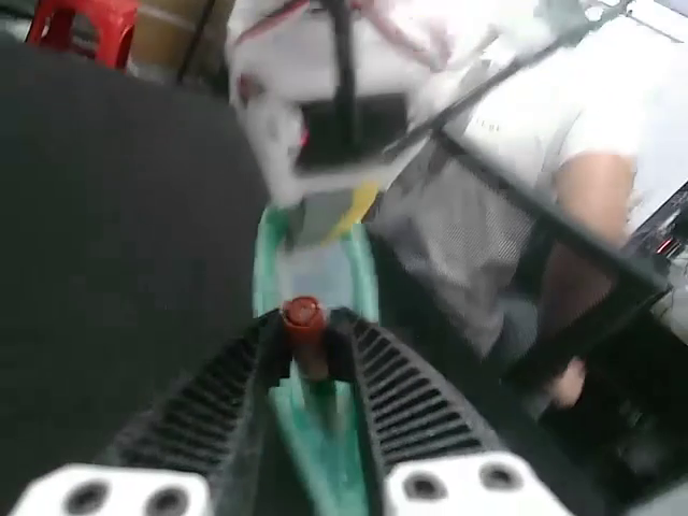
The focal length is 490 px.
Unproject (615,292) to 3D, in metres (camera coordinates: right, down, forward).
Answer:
(0.296, 0.044, 0.525)

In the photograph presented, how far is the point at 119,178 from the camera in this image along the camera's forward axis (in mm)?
434

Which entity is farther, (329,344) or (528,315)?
(528,315)

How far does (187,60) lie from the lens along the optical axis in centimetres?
228.7

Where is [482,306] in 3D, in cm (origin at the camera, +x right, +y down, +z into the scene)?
(19.0, 7.3, 64.7)

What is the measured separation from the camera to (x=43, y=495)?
70 mm

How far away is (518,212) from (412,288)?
0.498 feet

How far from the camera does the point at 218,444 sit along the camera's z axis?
0.085 meters

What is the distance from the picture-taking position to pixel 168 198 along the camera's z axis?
45.0 cm

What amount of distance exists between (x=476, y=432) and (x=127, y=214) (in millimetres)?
381

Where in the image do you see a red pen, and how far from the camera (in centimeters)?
[302, 326], 12.8 centimeters

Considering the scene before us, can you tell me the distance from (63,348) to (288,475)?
0.502ft

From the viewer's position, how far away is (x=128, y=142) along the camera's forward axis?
0.488 metres

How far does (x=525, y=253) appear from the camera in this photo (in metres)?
0.578

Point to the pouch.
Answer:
[312,269]

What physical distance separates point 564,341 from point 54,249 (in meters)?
0.546

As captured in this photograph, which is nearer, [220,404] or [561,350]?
[220,404]

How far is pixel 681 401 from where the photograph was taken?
1416 mm

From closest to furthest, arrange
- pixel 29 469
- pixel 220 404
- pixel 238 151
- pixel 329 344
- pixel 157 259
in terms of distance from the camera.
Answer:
pixel 220 404, pixel 329 344, pixel 29 469, pixel 157 259, pixel 238 151
